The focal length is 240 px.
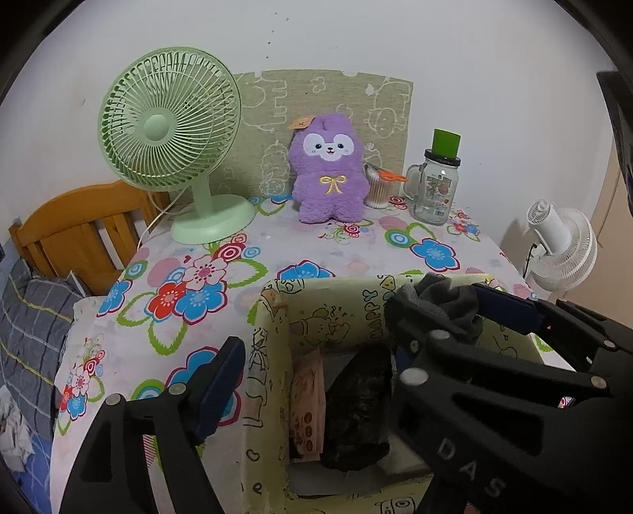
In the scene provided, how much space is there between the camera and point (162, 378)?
200mm

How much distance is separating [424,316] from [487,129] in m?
0.643

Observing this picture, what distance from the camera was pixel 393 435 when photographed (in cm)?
14.4

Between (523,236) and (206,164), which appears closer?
(206,164)

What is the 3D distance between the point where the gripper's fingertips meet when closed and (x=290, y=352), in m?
0.078

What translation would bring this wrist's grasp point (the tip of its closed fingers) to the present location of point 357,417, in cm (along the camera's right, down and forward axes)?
(2.6, 6.0, 1.2)

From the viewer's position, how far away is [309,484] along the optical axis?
0.136 m

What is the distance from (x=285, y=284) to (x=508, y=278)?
0.382 meters

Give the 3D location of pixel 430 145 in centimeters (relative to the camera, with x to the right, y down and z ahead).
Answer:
(26.0, -30.7, 46.7)

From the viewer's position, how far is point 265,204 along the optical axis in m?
0.492

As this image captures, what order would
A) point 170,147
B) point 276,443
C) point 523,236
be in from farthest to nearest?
point 523,236, point 170,147, point 276,443

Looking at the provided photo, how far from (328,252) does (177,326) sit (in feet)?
0.773

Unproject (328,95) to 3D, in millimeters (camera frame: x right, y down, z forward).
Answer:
(19, -364, 392)

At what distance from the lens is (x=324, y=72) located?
0.355 meters

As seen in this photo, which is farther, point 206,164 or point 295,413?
point 206,164

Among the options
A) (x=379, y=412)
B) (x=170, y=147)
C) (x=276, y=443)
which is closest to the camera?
(x=276, y=443)

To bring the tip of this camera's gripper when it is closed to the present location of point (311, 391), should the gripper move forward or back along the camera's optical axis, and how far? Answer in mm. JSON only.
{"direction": "forward", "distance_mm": 38}

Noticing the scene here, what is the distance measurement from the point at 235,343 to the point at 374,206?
44.6cm

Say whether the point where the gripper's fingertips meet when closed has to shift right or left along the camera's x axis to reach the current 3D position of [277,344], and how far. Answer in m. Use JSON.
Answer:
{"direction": "left", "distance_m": 0.028}

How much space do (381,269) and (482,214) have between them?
51.0 centimetres

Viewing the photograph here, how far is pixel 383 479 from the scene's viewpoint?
0.135 meters

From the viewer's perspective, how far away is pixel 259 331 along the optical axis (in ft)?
0.448

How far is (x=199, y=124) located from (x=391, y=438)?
1.240ft

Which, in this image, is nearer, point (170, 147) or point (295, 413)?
point (295, 413)

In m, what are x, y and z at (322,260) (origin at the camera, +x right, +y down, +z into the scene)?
(0.005, -0.022, 0.349)

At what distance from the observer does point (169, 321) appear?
25.7 centimetres

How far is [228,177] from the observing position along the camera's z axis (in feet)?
1.601
